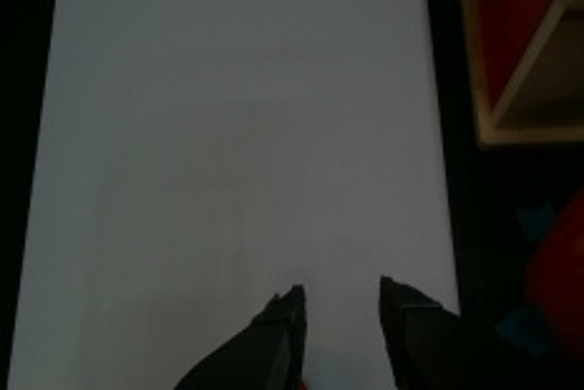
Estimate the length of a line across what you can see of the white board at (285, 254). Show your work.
Actual size ≈ 24.7 cm
Edges: (26, 254), (451, 254)
Apparent size = 451 - 26 = 425 px
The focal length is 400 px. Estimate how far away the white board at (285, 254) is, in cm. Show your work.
Distance = focal length * actual size / apparent size = 400 * 24.7 / 425 = 23.2 cm
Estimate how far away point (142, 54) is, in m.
0.250
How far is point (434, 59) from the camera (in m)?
0.249
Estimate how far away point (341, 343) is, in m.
0.217
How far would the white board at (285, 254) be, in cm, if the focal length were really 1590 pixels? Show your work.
Distance = focal length * actual size / apparent size = 1590 * 24.7 / 425 = 92.4 cm
